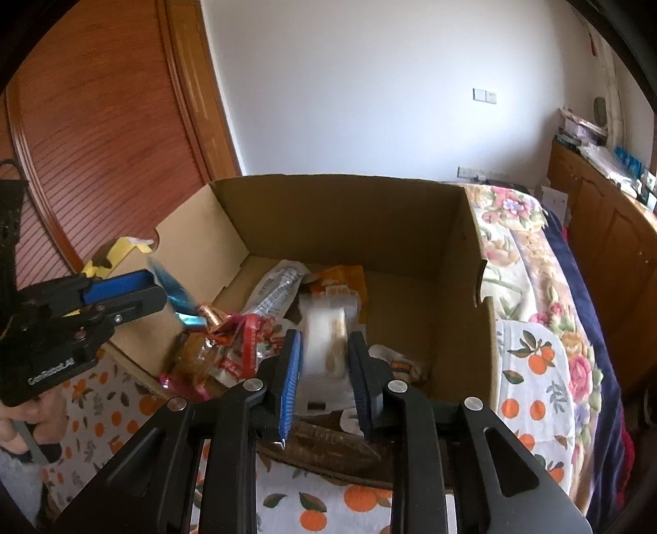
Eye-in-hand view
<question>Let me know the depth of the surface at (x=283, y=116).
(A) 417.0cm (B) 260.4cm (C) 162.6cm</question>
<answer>C</answer>
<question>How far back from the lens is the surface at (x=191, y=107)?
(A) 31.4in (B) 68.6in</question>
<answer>A</answer>
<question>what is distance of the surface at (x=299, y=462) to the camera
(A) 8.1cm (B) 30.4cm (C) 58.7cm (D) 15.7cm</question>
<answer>D</answer>
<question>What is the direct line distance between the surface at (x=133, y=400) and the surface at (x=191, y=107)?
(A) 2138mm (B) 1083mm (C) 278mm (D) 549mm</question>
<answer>B</answer>
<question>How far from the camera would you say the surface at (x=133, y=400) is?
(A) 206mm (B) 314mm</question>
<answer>A</answer>
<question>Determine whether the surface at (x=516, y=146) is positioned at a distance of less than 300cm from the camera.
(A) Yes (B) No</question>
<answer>A</answer>
